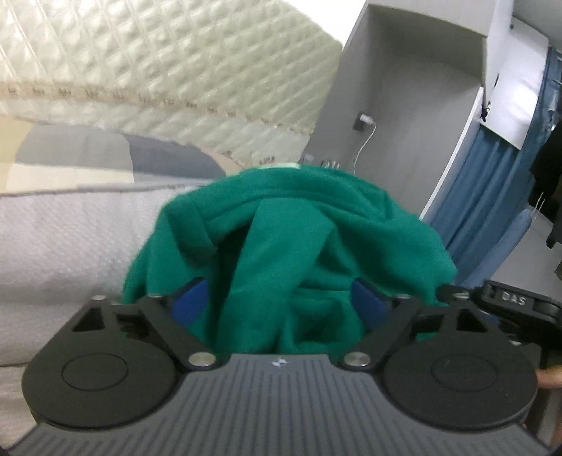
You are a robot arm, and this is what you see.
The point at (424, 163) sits 1.011m from the camera.
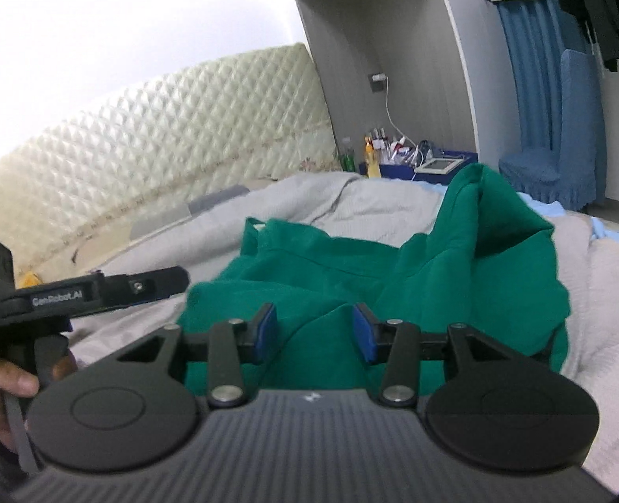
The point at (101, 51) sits 0.624m from the camera.
